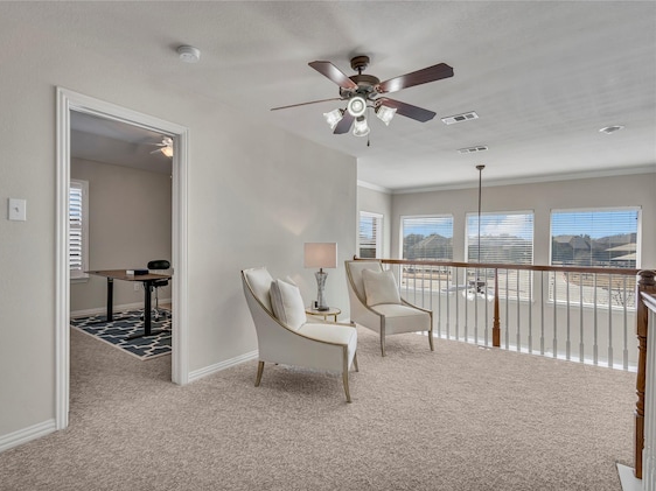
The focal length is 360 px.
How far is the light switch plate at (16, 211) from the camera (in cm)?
214.3
